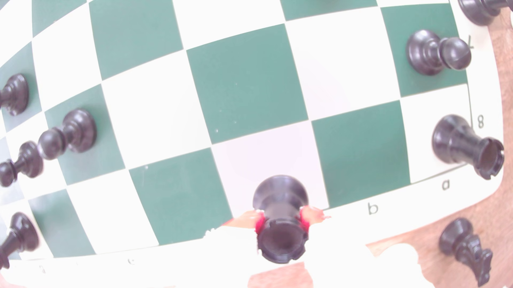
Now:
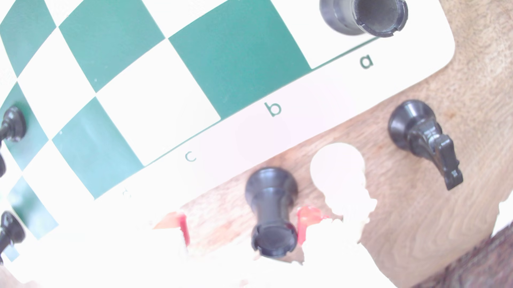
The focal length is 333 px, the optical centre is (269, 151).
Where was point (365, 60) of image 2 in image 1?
[445, 183]
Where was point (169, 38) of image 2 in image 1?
[312, 121]
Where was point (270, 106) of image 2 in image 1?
[371, 205]
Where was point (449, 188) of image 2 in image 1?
[479, 285]
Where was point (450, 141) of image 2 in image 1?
[490, 253]
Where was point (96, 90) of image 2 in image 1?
[213, 142]
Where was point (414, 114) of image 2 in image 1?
[462, 229]
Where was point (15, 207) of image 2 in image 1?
[36, 213]
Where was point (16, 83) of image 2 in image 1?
[98, 86]
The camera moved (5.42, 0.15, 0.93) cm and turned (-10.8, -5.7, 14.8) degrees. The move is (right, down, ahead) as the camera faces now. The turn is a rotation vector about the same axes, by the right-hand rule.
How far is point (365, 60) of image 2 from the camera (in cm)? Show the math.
Match in image 1: (445, 183)
Lens distortion: too large to triangulate
Depth by eye ≈ 10.6 cm
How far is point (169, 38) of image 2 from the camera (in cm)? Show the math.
Match in image 1: (312, 121)
Lens distortion: too large to triangulate
Depth by eye ≈ 10.1 cm
